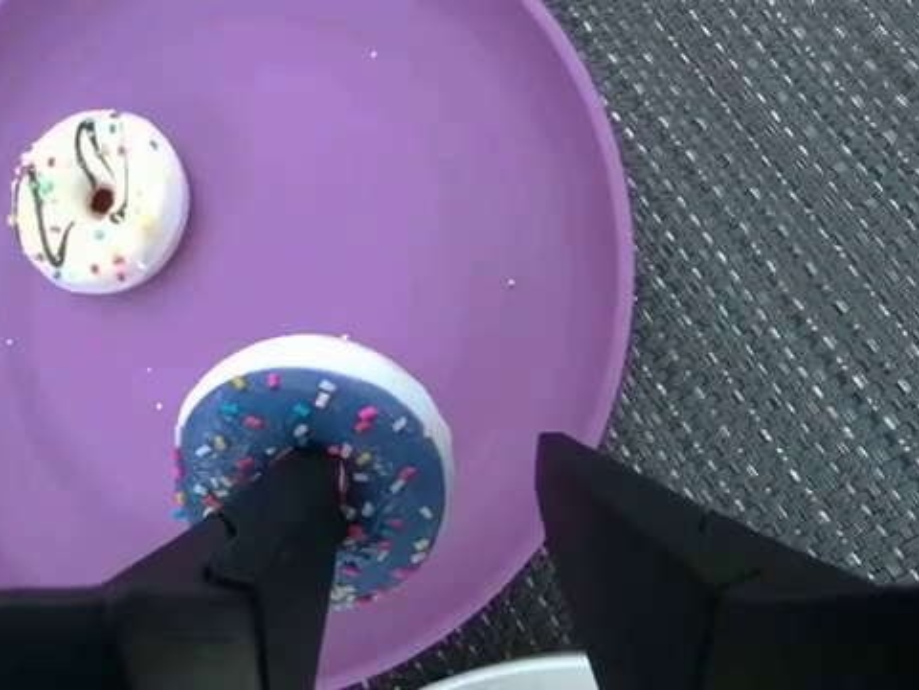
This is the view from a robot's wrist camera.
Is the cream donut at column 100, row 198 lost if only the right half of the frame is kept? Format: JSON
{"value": "yes"}
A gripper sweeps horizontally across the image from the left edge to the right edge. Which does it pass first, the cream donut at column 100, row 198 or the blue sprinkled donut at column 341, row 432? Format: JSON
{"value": "the cream donut"}
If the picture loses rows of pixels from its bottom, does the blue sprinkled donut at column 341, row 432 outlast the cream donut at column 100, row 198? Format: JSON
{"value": "no"}
